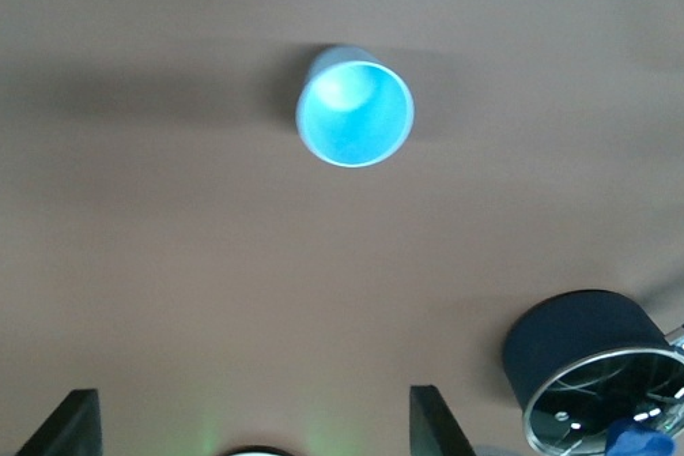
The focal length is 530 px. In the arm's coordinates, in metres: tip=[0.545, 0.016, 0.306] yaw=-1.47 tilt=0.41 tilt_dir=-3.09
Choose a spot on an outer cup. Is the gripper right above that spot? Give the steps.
Outer cup: pixel (356, 110)
Going straight down, the gripper lands at: (281, 84)
Error right in the picture ≈ 0.061 m
Error up in the picture ≈ -0.015 m
Picture right, in the arm's axes = (cos(yaw), sin(yaw)) = (cos(-1.47), sin(-1.47)) = (0.101, -0.995)
Picture up, in the arm's axes = (-sin(yaw), cos(yaw)) = (0.995, 0.101)
Move = error right · picture right + error up · picture up = 0.061 · (0.101, -0.995) + (-0.015) · (0.995, 0.101) = (-0.009, -0.062) m
Target = tip + move = (0.545, 0.016) + (-0.009, -0.062) = (0.536, -0.046) m
Length of the move = √((-0.009)² + (-0.062)²) = 0.063 m
Lined up (within 0.02 m)? 0.063 ≥ 0.02, so no
